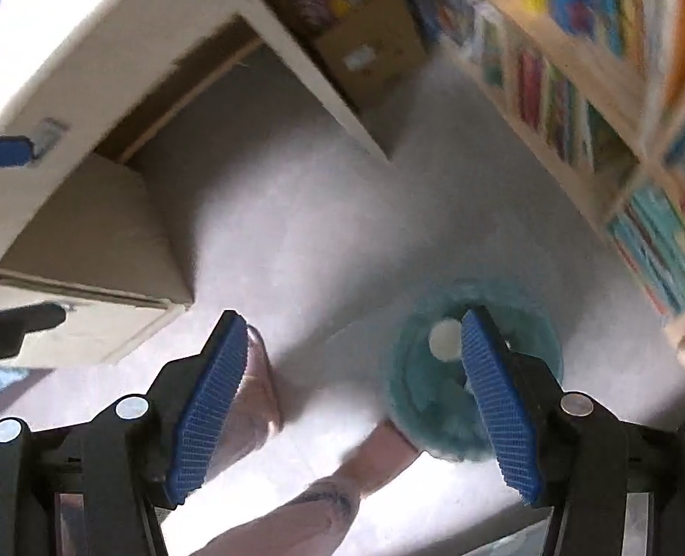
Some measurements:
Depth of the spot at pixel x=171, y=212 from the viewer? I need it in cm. 111.5cm
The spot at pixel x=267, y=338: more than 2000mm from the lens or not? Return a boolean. false
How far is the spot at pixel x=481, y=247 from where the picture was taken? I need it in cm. 85.6cm
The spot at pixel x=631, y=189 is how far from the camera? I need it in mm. 525mm
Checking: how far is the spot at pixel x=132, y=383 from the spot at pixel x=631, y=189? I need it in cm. 120.3cm
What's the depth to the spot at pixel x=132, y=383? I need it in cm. 111.2cm
